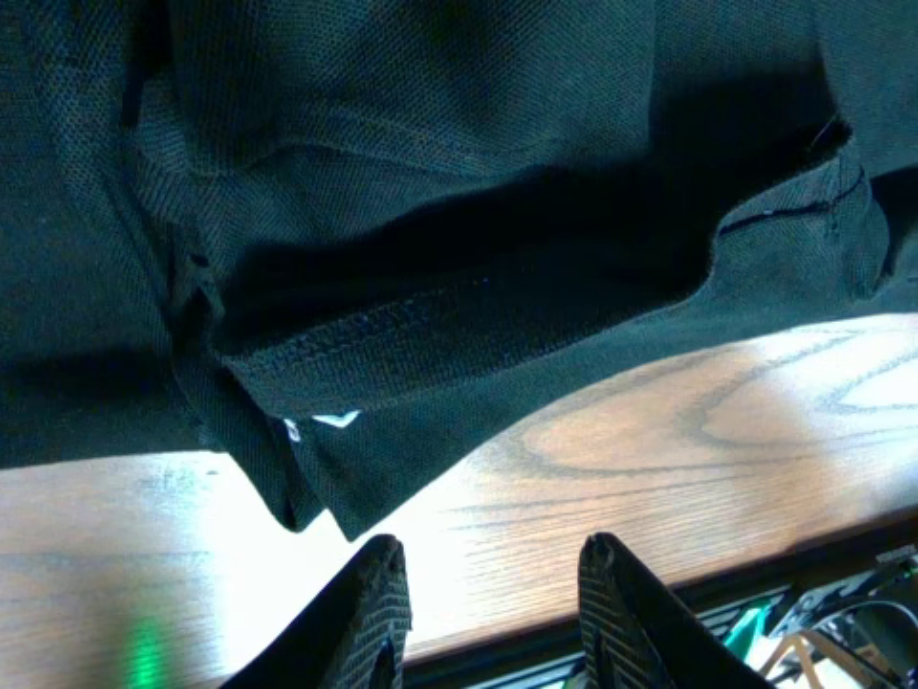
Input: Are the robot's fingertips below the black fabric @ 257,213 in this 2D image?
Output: yes
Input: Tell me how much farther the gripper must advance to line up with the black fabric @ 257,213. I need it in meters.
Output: 0.065 m
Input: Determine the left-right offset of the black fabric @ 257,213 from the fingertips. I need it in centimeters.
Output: 5.2 cm left
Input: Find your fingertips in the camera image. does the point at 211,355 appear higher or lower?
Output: higher
